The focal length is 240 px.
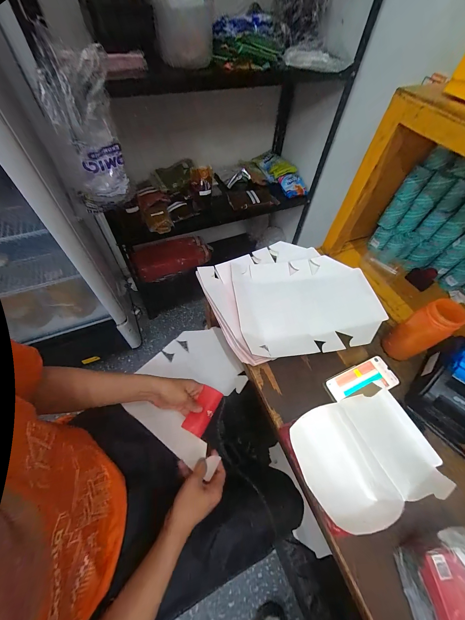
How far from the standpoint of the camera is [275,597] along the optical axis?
2.901ft

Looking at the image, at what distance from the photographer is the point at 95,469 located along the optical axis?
40.6cm

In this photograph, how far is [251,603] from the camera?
34.42 inches

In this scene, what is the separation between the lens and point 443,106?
40.6cm

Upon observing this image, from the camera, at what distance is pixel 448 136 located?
410 mm

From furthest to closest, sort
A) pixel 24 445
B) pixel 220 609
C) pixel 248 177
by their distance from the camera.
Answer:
1. pixel 248 177
2. pixel 220 609
3. pixel 24 445

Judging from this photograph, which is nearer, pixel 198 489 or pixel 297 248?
pixel 198 489

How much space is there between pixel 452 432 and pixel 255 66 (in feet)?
3.642

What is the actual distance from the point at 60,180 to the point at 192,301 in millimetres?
939

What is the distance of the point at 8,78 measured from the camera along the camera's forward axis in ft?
2.149

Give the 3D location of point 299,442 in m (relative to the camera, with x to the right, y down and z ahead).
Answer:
(0.118, 0.233, 0.420)

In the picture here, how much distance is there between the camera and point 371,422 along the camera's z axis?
45.7 cm

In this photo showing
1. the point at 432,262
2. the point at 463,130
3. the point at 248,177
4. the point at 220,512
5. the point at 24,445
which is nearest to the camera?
the point at 24,445

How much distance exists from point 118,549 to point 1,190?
84.9 centimetres

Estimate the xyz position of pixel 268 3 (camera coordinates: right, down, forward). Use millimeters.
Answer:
(131, -1123, 880)

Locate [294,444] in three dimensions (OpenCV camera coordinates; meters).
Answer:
(0.107, 0.234, 0.417)

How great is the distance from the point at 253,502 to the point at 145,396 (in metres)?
0.327

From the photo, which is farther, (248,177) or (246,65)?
(248,177)

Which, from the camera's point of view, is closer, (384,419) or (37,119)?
(384,419)

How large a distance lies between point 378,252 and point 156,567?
35.01 inches

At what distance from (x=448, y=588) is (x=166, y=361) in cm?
63.0

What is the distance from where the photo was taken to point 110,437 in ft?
1.662

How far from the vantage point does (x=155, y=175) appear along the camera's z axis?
1232mm
